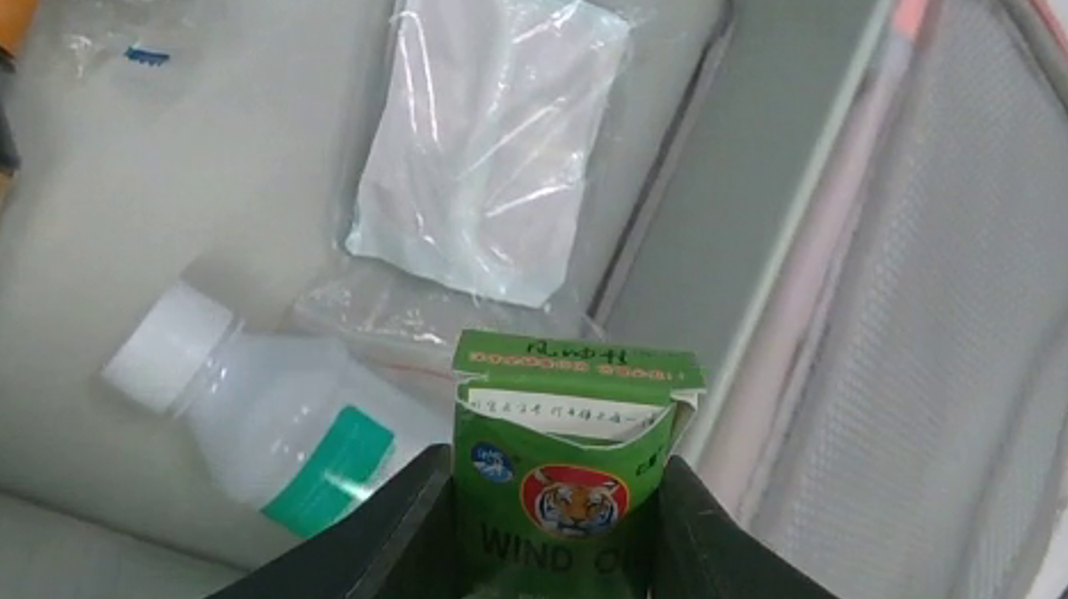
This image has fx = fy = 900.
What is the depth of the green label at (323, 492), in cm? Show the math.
Physical span ≈ 3.2 cm
Edges: (293, 531), (378, 424)
Span in the image = √((378 − 293)² + (531 − 424)²) = 137 px
Depth = focal length × physical span / span in the image = 900 × 3.2 / 137 = 21.0 cm
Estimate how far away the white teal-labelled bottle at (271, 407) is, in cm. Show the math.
Physical span ≈ 4.1 cm
Edges: (215, 482), (324, 338)
Span in the image = √((324 − 215)² + (482 − 338)²) = 181 px
Depth = focal length × physical span / span in the image = 900 × 4.1 / 181 = 20.4 cm
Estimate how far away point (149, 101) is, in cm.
21.7
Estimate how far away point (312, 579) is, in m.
0.089
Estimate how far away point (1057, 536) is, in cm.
39.8
